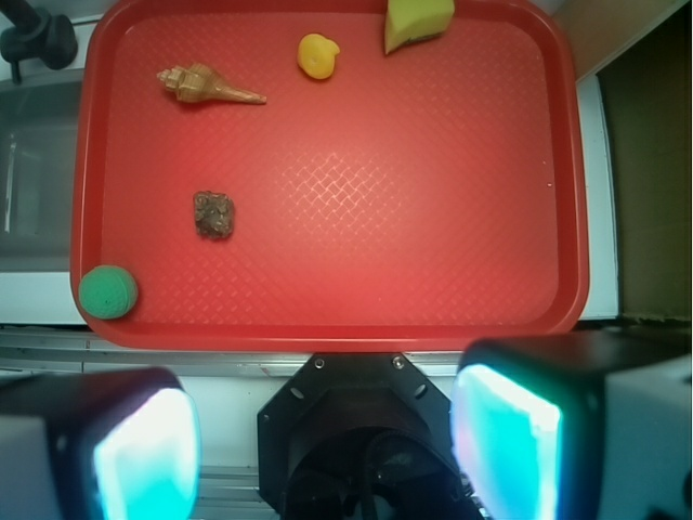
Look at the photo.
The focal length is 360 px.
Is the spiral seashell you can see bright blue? No, it's golden brown.
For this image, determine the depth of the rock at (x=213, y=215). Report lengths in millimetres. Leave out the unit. 258
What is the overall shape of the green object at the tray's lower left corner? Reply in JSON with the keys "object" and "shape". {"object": "green object", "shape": "round"}
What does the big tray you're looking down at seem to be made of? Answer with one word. Plastic
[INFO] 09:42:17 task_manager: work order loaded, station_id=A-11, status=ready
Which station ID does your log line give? The log line gives the station ID as A-11.
